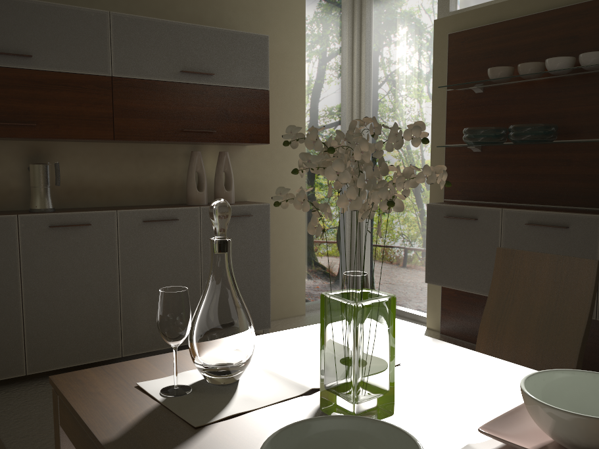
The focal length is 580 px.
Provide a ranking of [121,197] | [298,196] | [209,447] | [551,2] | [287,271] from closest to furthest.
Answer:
[209,447] < [298,196] < [551,2] < [121,197] < [287,271]

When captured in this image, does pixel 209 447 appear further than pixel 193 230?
No

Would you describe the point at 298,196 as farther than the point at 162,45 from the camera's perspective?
No

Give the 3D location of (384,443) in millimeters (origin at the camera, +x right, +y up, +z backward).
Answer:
(130, -335, -888)

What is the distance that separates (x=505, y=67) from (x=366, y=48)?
180 centimetres

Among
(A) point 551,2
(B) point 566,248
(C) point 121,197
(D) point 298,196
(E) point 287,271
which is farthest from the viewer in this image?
(E) point 287,271

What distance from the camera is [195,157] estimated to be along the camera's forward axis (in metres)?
4.16

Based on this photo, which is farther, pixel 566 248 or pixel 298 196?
pixel 566 248

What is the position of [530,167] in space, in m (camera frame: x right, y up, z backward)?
(1.50, 0.37, -3.80)

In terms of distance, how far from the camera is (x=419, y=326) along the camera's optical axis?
4731 millimetres

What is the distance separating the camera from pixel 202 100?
4002 millimetres

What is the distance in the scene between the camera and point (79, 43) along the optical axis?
11.5 ft

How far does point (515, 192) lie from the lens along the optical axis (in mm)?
3896

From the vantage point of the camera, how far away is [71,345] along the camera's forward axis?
3.63m

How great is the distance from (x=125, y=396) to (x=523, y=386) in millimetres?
830

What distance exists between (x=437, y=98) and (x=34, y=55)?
9.17 ft

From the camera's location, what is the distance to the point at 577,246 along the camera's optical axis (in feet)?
10.5

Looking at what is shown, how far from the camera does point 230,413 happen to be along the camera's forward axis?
1.18 metres

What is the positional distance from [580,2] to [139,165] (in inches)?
119

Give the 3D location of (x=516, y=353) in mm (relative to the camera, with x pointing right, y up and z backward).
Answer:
(697, -414, -1869)

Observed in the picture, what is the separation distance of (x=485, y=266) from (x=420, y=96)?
168cm

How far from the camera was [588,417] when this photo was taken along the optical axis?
917 mm

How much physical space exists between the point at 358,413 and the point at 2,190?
325 centimetres
